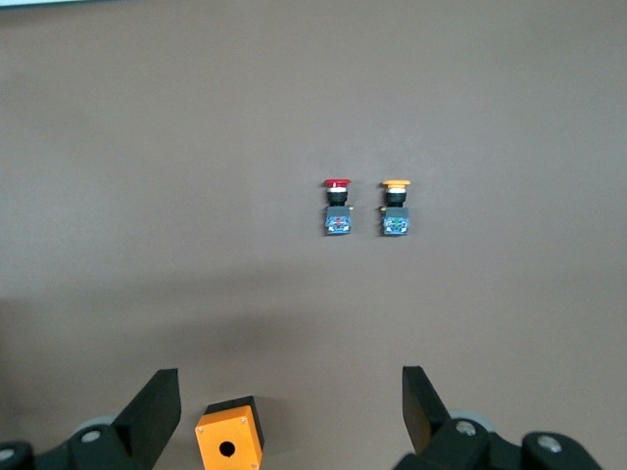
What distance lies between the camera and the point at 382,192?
556 millimetres

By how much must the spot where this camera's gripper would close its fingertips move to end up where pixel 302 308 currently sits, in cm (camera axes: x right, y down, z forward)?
(-0.9, 4.8, 39.9)

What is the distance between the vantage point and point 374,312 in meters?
0.563

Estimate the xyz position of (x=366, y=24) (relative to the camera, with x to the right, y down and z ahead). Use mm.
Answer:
(74, -307, 546)

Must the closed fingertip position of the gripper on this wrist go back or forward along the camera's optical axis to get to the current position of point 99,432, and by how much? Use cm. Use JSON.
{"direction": "back", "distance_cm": 5.7}

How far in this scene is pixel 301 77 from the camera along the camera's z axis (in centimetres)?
54.9

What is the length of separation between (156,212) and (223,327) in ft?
0.644

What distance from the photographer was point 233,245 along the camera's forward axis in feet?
1.832

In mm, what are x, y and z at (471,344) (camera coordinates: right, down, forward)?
(234, 161, 565)

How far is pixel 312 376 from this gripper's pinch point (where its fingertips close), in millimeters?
429

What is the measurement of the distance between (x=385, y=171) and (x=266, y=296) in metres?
0.253

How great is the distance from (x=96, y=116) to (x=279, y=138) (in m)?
0.271

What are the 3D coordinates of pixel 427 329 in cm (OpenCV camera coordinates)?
(16.7, 13.9, 56.4)

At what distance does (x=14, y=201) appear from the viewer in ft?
1.817

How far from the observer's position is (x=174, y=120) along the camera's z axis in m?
0.551

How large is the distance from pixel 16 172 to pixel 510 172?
0.728 meters

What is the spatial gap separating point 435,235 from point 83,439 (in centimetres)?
51.9

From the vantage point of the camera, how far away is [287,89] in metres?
0.550

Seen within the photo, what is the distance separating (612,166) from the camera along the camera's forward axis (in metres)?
0.555

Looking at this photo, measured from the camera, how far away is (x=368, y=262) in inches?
22.05

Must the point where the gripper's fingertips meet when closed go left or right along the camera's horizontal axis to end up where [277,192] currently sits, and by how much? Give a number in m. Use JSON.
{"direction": "left", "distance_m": 0.045}

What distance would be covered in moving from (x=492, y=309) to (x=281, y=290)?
31.5cm
